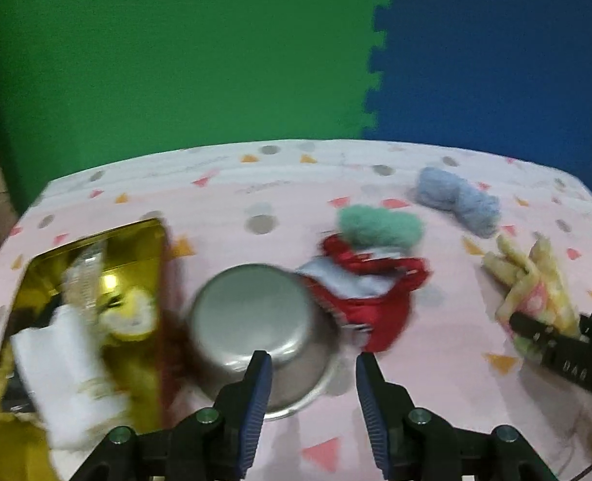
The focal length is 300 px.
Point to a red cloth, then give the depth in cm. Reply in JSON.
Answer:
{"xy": [379, 303], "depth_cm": 19.3}

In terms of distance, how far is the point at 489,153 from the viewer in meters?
0.486

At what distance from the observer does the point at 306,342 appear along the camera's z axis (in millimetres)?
179

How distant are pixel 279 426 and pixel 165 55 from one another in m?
0.509

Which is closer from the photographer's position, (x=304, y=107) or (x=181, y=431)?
(x=181, y=431)

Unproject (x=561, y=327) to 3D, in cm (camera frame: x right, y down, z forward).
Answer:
(23.0, 6.6, 17.2)

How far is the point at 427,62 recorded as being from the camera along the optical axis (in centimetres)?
39.4

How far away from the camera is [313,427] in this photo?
16.6 centimetres

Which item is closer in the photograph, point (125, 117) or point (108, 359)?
point (108, 359)

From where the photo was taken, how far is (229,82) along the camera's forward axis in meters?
0.418

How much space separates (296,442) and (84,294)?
19.6cm

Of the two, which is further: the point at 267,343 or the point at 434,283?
the point at 434,283

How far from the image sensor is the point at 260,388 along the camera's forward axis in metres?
0.094

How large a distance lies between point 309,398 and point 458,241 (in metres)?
0.236

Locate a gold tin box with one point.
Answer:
[26, 429]

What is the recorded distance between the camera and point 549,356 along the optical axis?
0.456 feet

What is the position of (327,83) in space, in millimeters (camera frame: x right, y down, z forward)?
(47, -254, 430)

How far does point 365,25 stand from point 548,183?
45.2cm

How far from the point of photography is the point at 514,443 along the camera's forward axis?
49 mm

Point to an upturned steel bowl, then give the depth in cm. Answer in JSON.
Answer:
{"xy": [260, 322], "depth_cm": 18.4}
